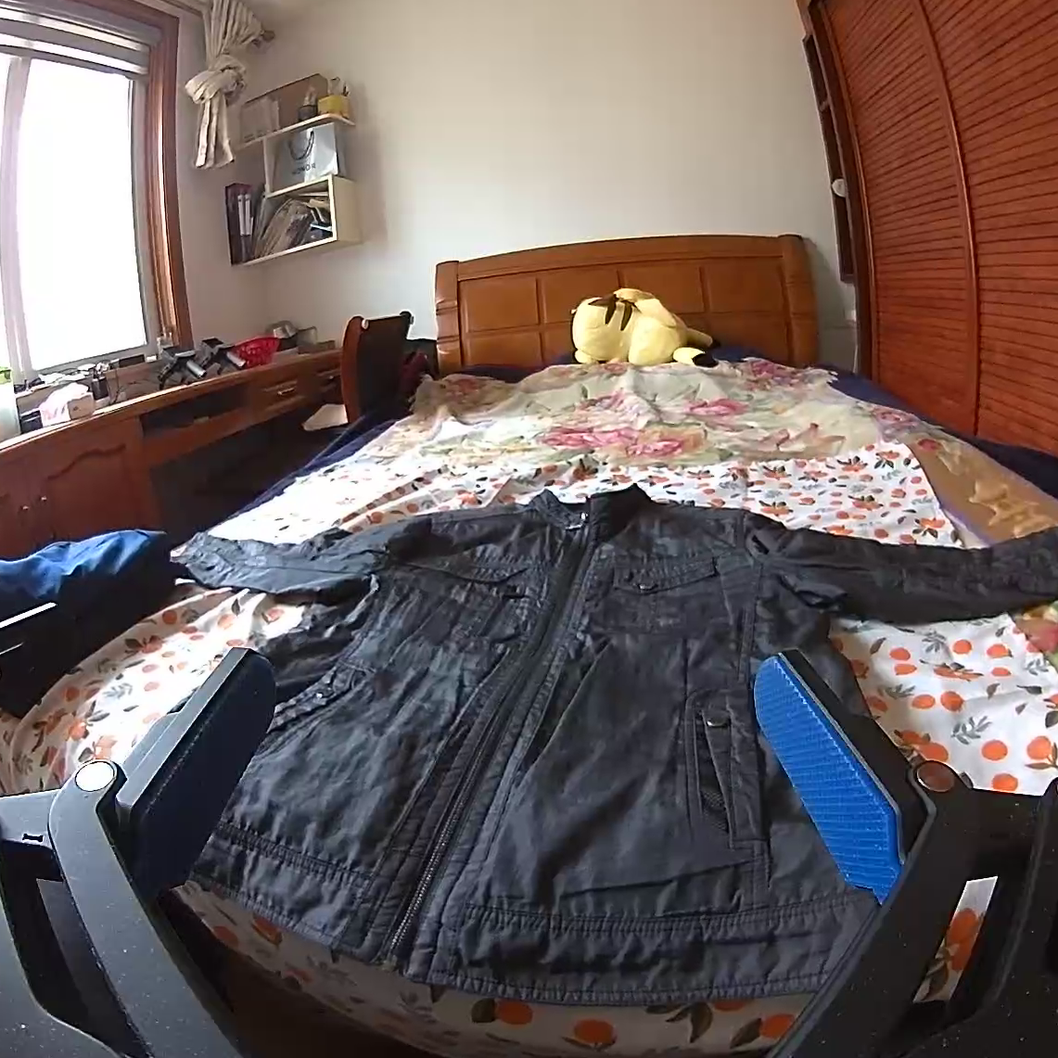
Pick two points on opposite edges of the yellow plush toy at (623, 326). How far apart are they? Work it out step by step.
True size ~ 38.8 cm
Opposite edges: (572, 326), (687, 326)
Size in pixels = 687 - 572 = 115 px
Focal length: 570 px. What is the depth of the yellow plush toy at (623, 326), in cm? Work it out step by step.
Depth = focal length * true size / size in pixels = 570 * 38.8 / 115 = 192.3 cm
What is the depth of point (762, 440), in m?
1.055
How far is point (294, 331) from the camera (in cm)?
231.9
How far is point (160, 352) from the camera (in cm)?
165.8
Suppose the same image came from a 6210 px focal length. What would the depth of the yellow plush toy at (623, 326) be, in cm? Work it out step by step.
Depth = focal length * true size / size in pixels = 6210 * 38.8 / 115 = 2095.2 cm
